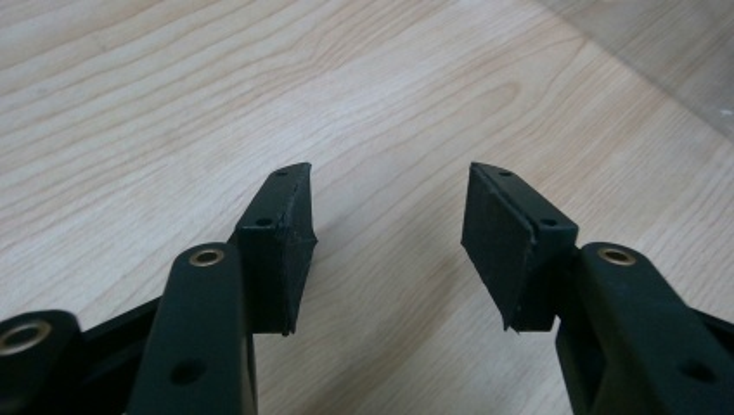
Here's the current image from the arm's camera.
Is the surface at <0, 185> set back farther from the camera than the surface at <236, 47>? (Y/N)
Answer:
N
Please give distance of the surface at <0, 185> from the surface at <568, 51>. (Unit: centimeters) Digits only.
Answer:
20.8
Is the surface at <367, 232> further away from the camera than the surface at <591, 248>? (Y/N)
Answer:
Y
